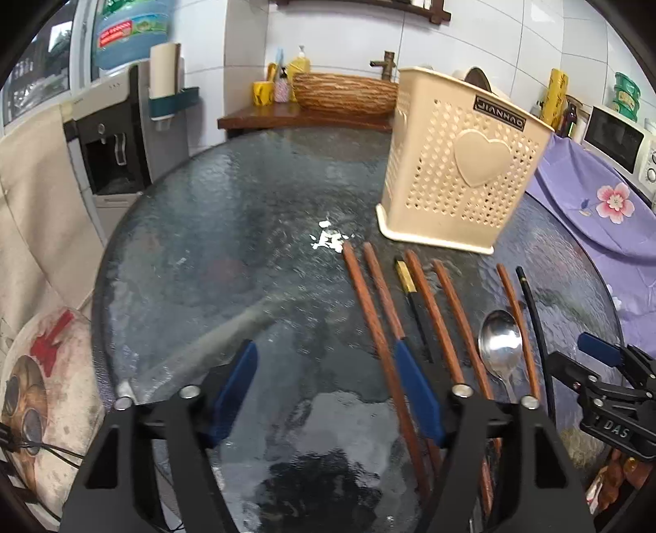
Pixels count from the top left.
[request] Which of these is closer to the viewer: the point at 404,379 or the point at 419,302?
[reply] The point at 404,379.
[request] Need the farther of the point at 516,345 and the point at 210,263 from the camera.
[reply] The point at 210,263.
[request] What's the range from the camera to the point at 244,311?
[reply] 16.2cm.
[request] Is the separation between the point at 222,188 and the camera under 50cm? Return a boolean.
[reply] True
[request] Give me the depth of the point at 276,71.
[reply] 79.3cm.
[request] Measure how far the point at 222,188 and the point at 419,302 are from each other.
[reply] 25.8cm.
